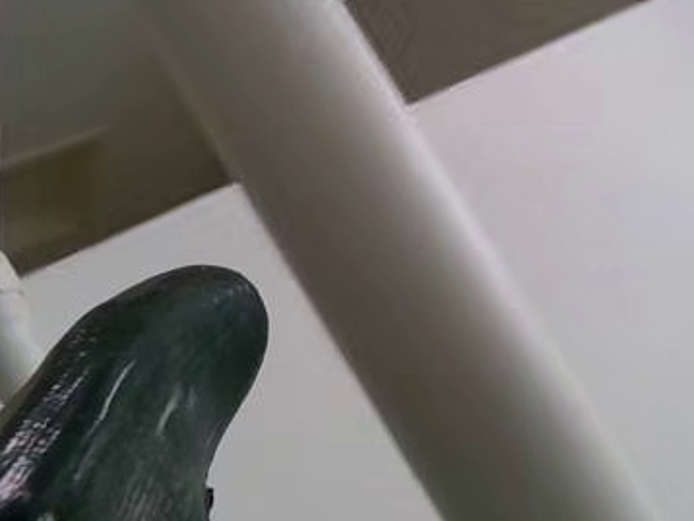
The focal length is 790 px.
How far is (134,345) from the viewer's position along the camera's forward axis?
7.3 centimetres

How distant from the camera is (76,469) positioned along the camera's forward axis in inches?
2.56

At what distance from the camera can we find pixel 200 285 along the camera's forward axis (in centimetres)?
9.0

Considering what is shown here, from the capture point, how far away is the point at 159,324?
0.08 m

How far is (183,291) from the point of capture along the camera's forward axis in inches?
3.41

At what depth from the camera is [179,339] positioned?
8.0 centimetres

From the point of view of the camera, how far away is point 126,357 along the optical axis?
2.82 inches

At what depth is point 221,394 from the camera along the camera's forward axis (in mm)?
90
